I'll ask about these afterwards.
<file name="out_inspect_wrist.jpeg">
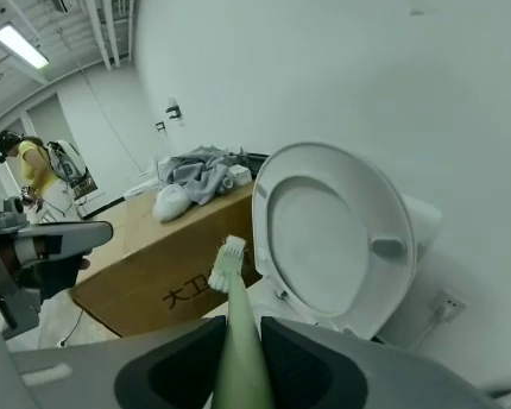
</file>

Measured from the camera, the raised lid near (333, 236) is 270 mm away.
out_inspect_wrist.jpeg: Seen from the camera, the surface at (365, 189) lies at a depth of 201 mm.
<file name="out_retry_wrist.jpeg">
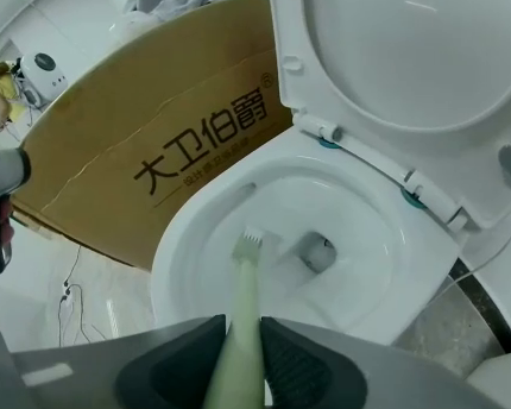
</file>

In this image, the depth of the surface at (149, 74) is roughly 242 mm.
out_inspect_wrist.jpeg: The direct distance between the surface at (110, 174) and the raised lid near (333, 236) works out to 3584 mm.
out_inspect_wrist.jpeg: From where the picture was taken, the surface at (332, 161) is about 232 mm away.
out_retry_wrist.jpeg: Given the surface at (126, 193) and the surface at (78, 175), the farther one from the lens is the surface at (126, 193).
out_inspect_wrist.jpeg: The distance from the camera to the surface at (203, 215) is 492 mm.
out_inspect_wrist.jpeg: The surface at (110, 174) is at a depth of 2617 mm.
